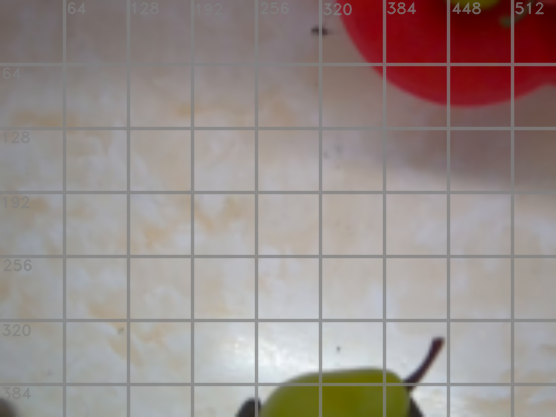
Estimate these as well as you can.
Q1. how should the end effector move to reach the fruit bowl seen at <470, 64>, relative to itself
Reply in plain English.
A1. About 55 mm to the right, 72 mm up and 82 mm forward.

